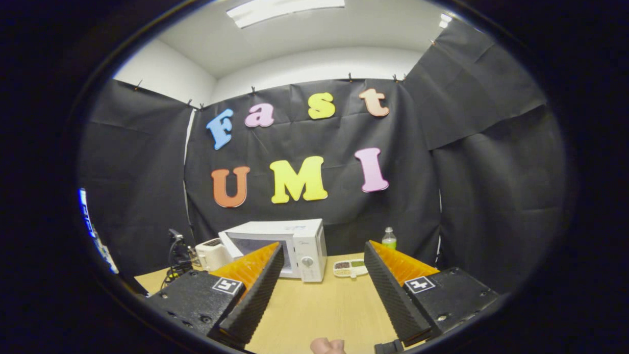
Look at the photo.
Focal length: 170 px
Q: From the camera, how far is the spot at x=414, y=131?
[a] 93.0 centimetres
[b] 144.6 centimetres
A: [a] 93.0 centimetres
Q: What distance is there between the spot at x=264, y=214 and the spot at x=414, y=131?
[a] 117.1 centimetres
[b] 205.9 centimetres
A: [a] 117.1 centimetres
Q: Tell me which of the spot at x=242, y=102 and the spot at x=426, y=96 is more distant from the lens.
[a] the spot at x=426, y=96
[b] the spot at x=242, y=102
A: [b] the spot at x=242, y=102
